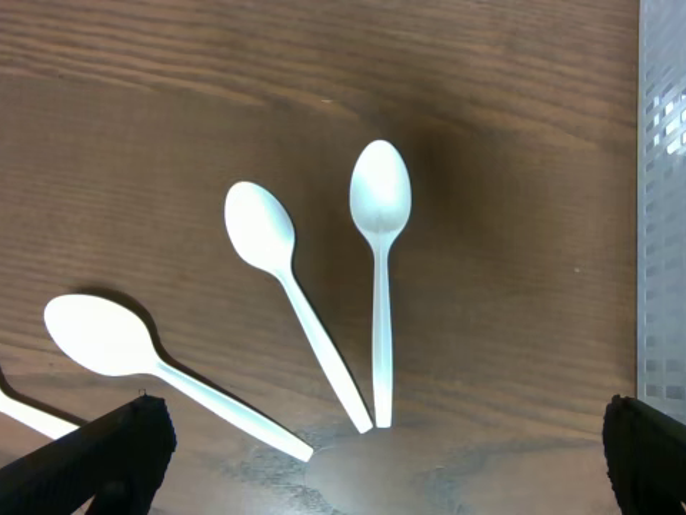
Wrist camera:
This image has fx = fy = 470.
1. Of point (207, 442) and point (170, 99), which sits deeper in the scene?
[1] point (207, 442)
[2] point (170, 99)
2
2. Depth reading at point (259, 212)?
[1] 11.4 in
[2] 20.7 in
1
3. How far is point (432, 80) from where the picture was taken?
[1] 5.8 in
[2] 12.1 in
2
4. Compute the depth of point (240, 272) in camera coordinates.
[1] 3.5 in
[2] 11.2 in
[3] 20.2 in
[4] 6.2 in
2
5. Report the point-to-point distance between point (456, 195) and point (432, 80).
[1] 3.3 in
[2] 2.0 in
1
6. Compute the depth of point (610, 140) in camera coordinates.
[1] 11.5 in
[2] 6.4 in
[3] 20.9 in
1
